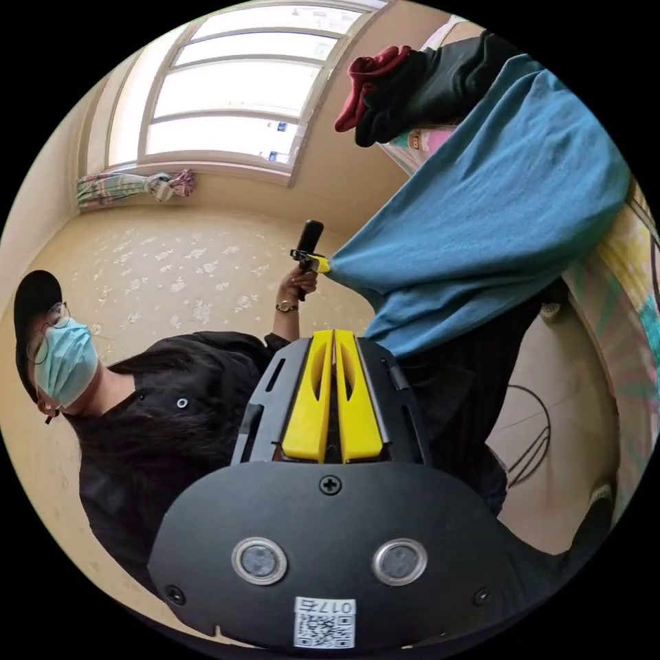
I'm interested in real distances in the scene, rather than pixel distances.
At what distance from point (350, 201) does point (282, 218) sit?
0.54 meters

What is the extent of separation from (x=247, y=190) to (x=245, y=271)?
0.80 m

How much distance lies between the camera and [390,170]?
3.110 ft

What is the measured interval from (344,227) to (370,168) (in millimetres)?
507

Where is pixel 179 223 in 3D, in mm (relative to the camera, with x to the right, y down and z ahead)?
(-1001, -765, 902)

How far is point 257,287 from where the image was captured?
827mm

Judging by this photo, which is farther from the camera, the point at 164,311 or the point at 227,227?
the point at 227,227

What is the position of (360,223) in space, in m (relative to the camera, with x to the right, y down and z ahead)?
(0.248, -0.901, 1.334)

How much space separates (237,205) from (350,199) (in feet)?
2.82

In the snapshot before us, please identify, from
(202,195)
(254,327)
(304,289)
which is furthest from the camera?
(202,195)

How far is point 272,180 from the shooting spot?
1.04 metres

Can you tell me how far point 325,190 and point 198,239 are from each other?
909 mm

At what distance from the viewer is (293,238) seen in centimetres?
119.6

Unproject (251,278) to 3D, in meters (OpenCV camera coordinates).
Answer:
(-0.369, -0.287, 0.845)

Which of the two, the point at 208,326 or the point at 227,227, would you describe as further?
the point at 227,227

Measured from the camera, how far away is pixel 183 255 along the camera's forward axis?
0.78 meters

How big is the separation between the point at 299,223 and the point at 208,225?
686 mm

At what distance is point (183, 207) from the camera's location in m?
1.01

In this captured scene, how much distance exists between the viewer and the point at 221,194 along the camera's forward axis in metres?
1.06

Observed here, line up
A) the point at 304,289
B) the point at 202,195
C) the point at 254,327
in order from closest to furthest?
the point at 304,289 < the point at 254,327 < the point at 202,195

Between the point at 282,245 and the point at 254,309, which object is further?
the point at 282,245

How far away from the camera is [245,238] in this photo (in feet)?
3.34

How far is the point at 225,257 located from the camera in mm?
871
